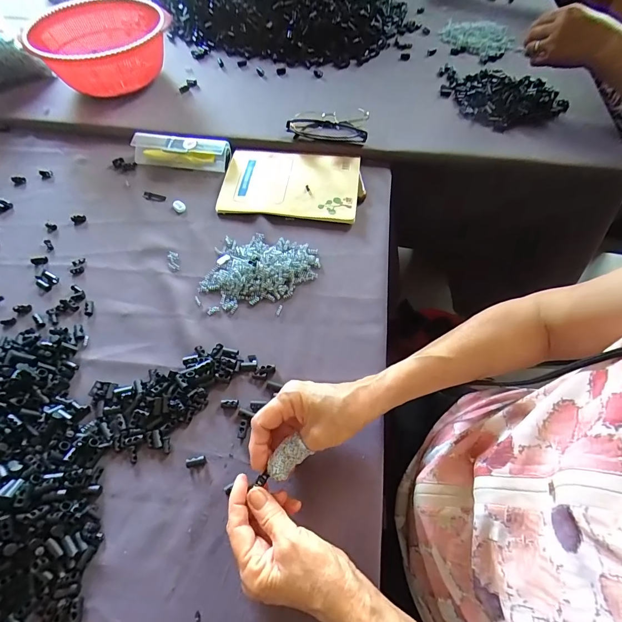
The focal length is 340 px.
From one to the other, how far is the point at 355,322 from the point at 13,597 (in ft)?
1.339

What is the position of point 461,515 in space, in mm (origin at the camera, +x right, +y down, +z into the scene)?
(141, 192, 321)

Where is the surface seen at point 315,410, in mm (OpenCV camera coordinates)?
(4, 84, 291)

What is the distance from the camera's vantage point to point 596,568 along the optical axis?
0.194 meters

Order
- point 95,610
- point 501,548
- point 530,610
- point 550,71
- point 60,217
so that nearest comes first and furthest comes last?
point 530,610 → point 501,548 → point 95,610 → point 60,217 → point 550,71

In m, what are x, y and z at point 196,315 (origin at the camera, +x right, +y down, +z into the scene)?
(-0.145, 0.005, 0.432)

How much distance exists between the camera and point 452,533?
0.320 m

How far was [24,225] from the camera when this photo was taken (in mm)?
516

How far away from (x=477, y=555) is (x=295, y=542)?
0.152 m

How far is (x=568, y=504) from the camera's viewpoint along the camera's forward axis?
0.709 feet

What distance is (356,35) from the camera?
70.4cm

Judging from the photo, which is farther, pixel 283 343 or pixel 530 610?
pixel 283 343

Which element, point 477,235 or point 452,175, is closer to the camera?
point 452,175

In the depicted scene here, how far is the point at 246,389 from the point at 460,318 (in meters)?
0.818

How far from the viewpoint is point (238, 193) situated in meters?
0.529

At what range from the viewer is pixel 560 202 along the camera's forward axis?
0.584m

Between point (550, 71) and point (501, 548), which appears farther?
point (550, 71)

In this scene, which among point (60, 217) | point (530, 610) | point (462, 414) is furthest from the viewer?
point (60, 217)

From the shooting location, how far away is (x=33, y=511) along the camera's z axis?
0.306 metres

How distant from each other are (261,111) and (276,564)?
767mm

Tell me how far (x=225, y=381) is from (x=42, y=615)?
0.788 ft

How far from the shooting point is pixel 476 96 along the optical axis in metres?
0.611

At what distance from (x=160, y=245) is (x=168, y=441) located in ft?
0.901
